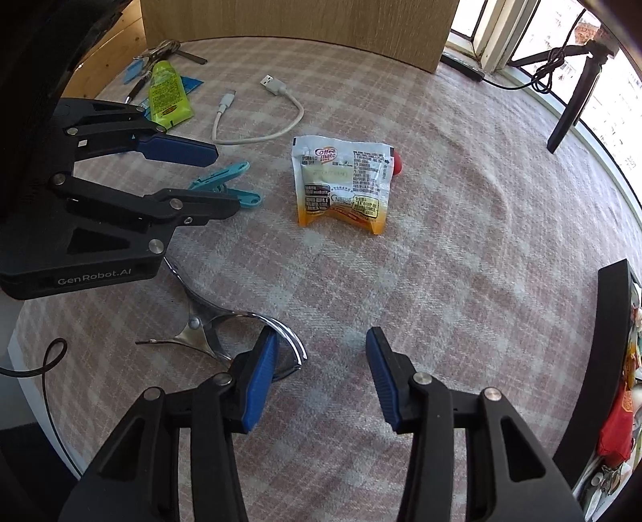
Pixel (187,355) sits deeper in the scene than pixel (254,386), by 0.054 m.
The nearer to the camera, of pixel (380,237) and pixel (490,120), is pixel (380,237).
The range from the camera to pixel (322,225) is 0.146 m.
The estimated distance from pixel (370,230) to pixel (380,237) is 0.007 m.
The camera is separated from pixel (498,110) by 0.182 m.
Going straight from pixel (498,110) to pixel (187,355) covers 0.369 m.
